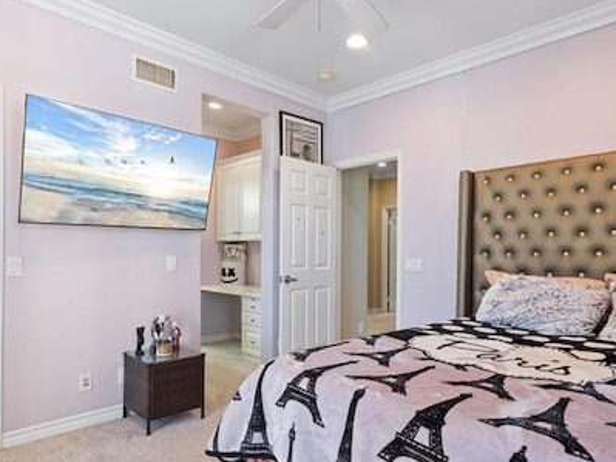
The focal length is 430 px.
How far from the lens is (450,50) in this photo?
3.43m

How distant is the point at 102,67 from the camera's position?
9.73 ft

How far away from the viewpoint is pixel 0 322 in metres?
2.51

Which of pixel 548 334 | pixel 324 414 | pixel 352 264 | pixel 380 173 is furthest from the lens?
pixel 380 173

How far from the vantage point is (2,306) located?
2518 millimetres

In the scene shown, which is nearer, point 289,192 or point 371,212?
point 289,192

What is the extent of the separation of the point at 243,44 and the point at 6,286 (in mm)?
2331

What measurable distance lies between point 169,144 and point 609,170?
2948mm

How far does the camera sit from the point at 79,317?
9.31ft

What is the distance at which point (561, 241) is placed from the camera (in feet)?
9.67

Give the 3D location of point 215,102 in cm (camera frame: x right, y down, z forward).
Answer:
(-82, -112, 382)

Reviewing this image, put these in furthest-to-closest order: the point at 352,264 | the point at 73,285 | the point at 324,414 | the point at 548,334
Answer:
the point at 352,264 > the point at 73,285 > the point at 548,334 > the point at 324,414

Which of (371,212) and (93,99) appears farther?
(371,212)

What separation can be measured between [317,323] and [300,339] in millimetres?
271

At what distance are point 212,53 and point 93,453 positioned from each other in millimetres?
2935

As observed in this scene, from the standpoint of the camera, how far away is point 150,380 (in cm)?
273

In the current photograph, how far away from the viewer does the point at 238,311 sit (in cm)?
571

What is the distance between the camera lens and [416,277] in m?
3.79

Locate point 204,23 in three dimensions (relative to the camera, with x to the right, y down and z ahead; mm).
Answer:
(-730, -1452, 3060)

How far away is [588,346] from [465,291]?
1357 mm

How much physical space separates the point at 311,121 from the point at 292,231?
119 cm

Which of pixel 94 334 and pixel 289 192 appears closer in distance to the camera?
pixel 94 334

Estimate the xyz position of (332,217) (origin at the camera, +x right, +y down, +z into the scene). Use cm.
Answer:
(25, -14, 445)
